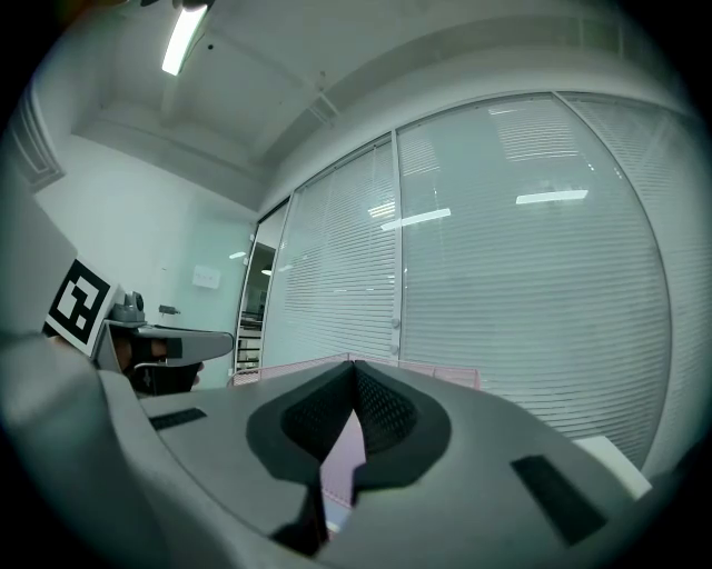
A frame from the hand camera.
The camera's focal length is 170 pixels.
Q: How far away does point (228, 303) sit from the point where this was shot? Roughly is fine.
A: 167 centimetres
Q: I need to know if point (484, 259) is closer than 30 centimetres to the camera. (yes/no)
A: No
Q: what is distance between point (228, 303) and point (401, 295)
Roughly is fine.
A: 196 centimetres
